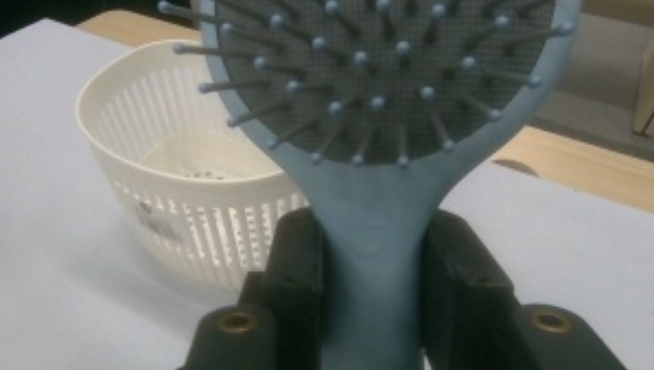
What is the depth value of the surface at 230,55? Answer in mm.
The depth is 85 mm.
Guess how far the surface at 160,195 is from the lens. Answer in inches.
9.3 in or so.
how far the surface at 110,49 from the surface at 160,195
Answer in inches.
About 14.2 in apart.
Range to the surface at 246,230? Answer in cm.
Its depth is about 25.0 cm.
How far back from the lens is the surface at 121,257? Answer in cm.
I'd say 31.8 cm.
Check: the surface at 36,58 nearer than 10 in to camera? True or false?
False
